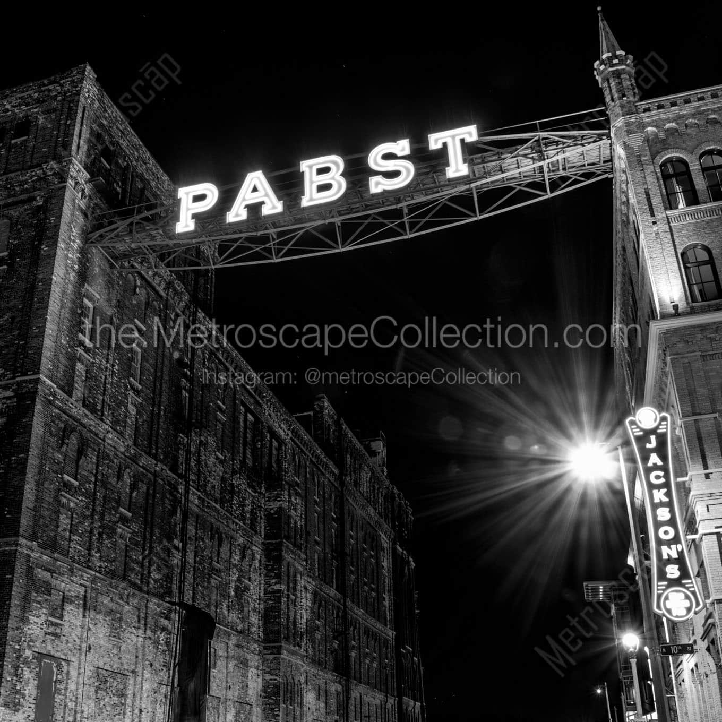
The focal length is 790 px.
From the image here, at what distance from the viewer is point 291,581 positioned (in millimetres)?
42344

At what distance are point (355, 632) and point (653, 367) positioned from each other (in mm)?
35140

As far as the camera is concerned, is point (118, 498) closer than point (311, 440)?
Yes

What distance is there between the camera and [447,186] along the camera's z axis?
26.6 meters

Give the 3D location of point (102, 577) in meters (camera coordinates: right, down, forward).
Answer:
(-8.12, 6.82, 24.72)

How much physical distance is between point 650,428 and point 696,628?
293 inches

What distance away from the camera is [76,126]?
2723cm

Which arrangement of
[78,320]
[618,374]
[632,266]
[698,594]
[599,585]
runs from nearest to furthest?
[698,594] < [78,320] < [632,266] < [599,585] < [618,374]

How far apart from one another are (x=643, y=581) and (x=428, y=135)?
1709 centimetres

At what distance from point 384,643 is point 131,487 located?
39139 millimetres

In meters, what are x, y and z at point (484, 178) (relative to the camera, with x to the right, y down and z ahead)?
(4.18, -6.19, 26.62)

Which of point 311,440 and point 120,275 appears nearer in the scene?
point 120,275

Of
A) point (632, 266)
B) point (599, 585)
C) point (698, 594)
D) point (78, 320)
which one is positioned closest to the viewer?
point (698, 594)

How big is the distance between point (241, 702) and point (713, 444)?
76.7 feet

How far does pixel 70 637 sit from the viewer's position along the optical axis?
22797 mm

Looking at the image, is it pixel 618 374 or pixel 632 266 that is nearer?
pixel 632 266

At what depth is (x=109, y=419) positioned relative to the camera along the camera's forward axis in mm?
26609

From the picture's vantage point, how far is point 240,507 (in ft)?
125

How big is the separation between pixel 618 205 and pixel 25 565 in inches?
991

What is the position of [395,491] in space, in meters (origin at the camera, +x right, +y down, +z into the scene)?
(3.11, 11.84, 71.44)

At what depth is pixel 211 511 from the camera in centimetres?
3434

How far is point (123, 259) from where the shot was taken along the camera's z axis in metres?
28.5

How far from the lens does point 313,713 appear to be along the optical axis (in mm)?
43031
